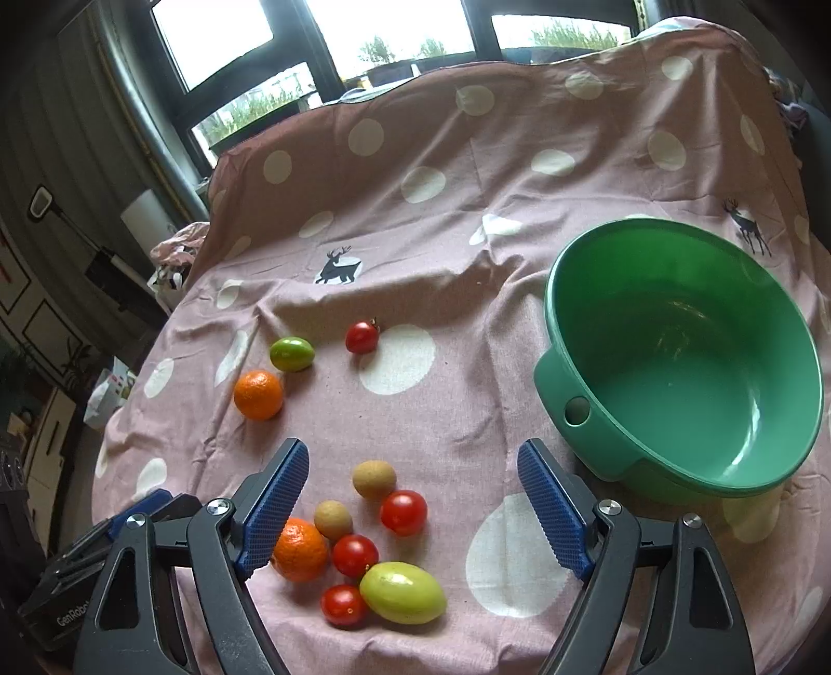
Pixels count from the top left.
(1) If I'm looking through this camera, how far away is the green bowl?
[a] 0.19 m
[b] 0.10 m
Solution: a
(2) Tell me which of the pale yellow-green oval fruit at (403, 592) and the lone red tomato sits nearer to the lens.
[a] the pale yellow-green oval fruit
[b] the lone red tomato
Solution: a
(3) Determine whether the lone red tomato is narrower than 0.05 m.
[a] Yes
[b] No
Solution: a
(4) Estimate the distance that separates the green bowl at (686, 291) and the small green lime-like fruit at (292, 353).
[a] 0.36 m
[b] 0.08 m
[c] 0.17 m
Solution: a
